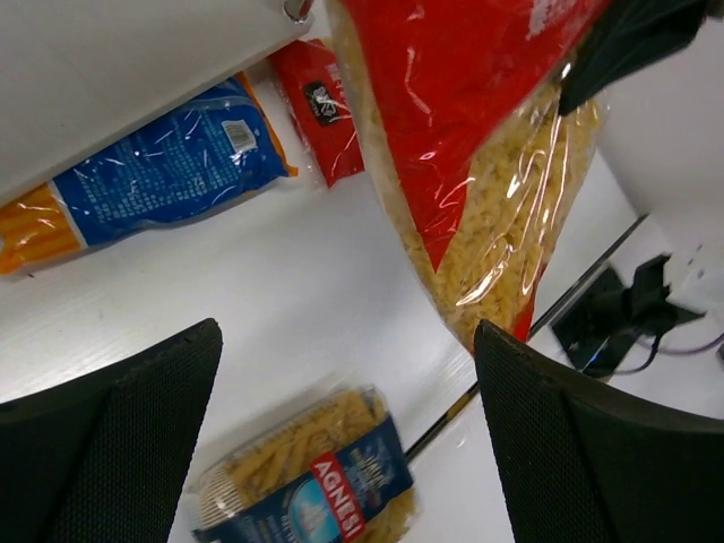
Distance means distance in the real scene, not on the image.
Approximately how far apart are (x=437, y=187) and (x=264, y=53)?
35.8cm

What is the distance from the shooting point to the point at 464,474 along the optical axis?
1.597ft

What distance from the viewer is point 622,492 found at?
2.50 inches

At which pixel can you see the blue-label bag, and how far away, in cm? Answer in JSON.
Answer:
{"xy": [306, 487], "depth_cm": 34.6}

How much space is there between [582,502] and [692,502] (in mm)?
23

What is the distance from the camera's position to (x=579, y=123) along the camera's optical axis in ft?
0.724

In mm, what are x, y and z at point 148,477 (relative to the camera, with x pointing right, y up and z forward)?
(-49, -46, 100)

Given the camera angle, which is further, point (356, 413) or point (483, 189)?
point (356, 413)

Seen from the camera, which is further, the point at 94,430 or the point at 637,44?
the point at 637,44

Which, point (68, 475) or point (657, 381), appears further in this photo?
point (657, 381)

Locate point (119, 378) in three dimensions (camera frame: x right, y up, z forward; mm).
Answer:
(-52, -22, 94)

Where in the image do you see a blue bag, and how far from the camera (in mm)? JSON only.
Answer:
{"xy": [157, 170], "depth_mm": 380}

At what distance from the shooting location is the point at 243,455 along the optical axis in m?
0.355

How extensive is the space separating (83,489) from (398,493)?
351mm

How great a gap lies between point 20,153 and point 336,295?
0.960 ft

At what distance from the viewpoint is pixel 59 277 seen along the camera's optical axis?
0.363 metres

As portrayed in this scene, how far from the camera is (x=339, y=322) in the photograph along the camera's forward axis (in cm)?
47.2

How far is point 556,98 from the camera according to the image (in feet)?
0.663

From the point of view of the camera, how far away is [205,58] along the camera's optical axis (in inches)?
15.75
